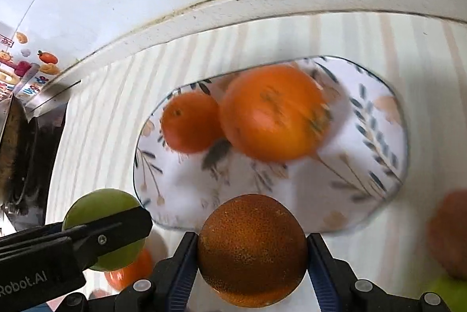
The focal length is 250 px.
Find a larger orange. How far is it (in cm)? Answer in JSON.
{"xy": [273, 112], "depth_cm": 15.0}
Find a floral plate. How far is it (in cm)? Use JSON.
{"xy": [380, 160], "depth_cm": 17.7}
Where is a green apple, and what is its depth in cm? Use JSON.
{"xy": [95, 207], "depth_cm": 12.4}
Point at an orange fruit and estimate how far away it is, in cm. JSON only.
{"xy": [129, 273], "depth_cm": 21.9}
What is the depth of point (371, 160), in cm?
18.4
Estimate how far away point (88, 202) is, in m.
0.12
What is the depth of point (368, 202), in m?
0.17
